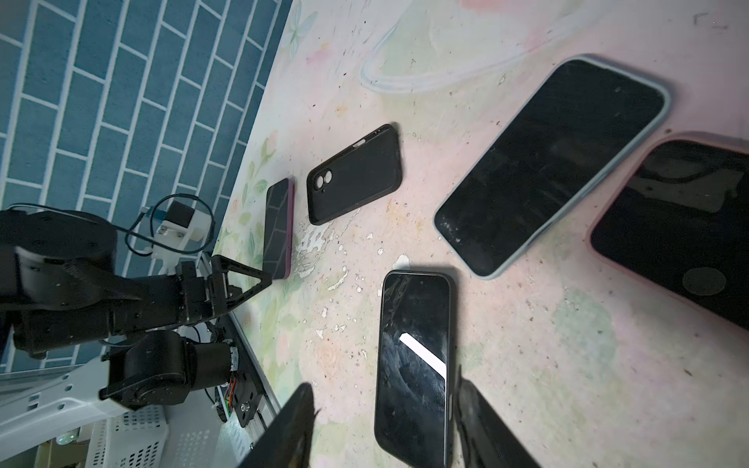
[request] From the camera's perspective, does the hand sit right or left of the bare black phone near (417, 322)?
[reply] Left
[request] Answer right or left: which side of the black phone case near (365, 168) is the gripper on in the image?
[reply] Right
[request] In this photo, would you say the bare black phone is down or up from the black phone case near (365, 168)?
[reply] Down
